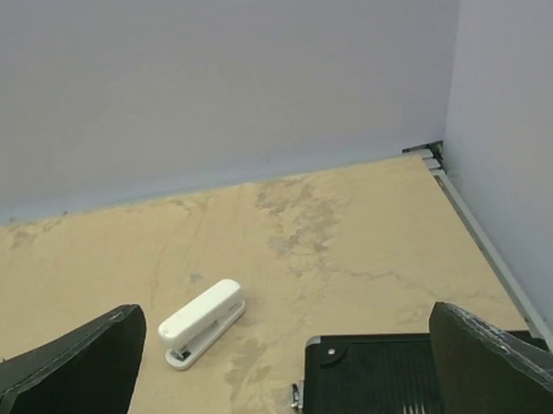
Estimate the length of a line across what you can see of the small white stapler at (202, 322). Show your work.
True size ≈ 5.0 cm
Endpoints: (185, 305), (218, 338)
Size in the image = √((218 - 185)² + (338 - 305)²) = 47 px
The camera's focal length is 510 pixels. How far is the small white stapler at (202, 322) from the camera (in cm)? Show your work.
Distance from the camera = focal length × true size / size in the image = 510 × 5.0 / 47 = 54.3 cm
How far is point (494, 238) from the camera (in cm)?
65.9
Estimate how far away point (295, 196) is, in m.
0.71
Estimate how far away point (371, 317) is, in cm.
53.4
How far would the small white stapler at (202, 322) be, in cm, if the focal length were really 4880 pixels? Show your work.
Distance from the camera = focal length × true size / size in the image = 4880 × 5.0 / 47 = 519.1 cm
